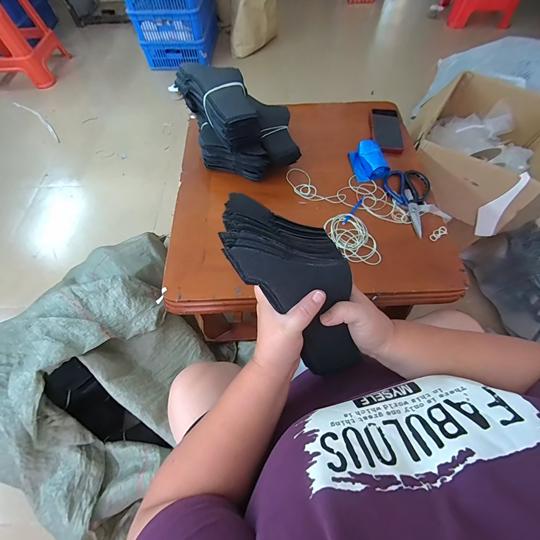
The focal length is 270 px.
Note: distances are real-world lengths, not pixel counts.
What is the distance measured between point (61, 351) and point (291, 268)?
653mm

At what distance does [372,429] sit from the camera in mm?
242

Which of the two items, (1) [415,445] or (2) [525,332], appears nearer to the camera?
(1) [415,445]

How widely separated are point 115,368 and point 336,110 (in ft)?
3.001

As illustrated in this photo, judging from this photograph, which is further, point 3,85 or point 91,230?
point 3,85

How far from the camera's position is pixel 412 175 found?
2.170ft

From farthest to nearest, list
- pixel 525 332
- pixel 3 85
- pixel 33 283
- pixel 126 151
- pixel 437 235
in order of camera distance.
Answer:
pixel 3 85, pixel 126 151, pixel 33 283, pixel 525 332, pixel 437 235

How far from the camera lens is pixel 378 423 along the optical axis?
247 mm

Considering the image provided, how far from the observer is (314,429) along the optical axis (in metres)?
0.250

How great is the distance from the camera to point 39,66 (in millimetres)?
1575

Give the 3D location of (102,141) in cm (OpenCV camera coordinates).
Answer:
(-87.8, -67.4, 139.8)

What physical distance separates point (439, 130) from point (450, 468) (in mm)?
1061

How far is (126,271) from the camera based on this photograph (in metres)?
0.815

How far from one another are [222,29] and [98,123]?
1243 millimetres

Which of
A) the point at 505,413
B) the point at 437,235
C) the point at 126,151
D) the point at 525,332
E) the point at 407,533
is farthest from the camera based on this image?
the point at 126,151

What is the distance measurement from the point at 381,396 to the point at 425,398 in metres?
0.040

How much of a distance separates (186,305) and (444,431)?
0.437 meters

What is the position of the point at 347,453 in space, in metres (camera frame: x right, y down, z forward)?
(0.065, 0.153, 0.222)

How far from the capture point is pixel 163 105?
149.9cm

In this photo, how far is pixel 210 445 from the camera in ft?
0.924

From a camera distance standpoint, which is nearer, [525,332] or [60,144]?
[525,332]

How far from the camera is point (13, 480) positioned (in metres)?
0.610

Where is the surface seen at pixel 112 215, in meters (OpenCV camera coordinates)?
(-0.692, -0.239, 1.171)
